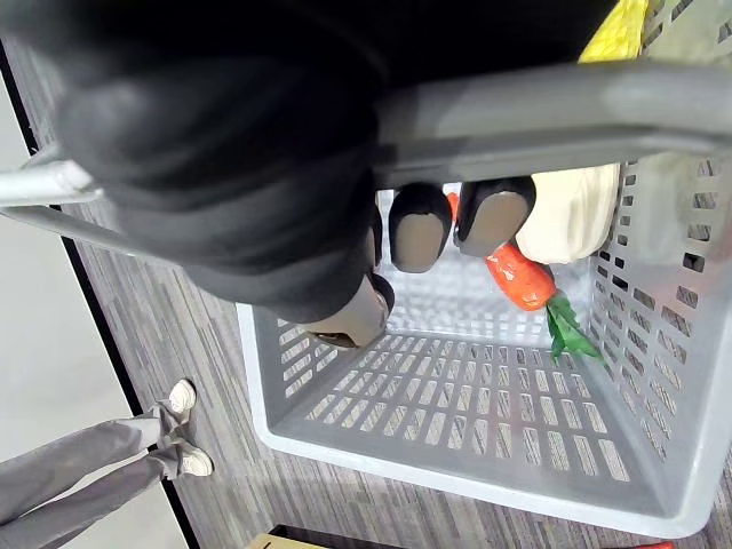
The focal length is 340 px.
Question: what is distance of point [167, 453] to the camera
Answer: I'd say 125.7 cm.

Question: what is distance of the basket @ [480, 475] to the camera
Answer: I'd say 24.1 cm.

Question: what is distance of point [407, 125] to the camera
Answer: I'd say 6.4 cm.

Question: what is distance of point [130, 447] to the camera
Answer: I'd say 118.5 cm.

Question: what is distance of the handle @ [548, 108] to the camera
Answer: I'd say 6.2 cm.

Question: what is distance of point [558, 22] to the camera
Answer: I'd say 5.4 cm.

